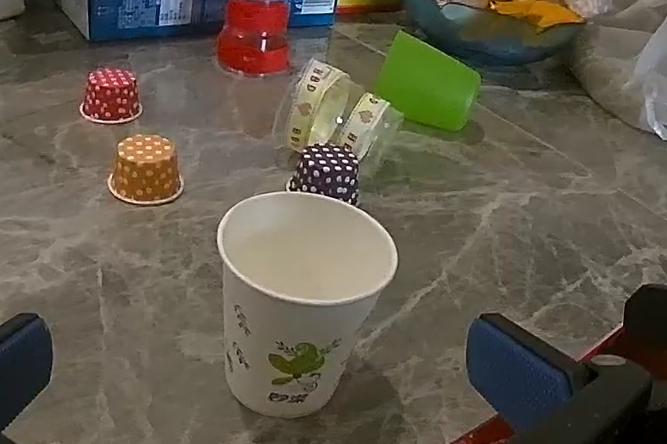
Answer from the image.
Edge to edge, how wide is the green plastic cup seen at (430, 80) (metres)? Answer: 0.087 m.
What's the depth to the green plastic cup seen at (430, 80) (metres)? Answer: 0.522 m.
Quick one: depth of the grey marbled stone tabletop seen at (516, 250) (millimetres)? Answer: 404 mm.
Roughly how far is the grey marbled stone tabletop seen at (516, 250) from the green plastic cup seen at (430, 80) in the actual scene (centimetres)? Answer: 17.7 cm.
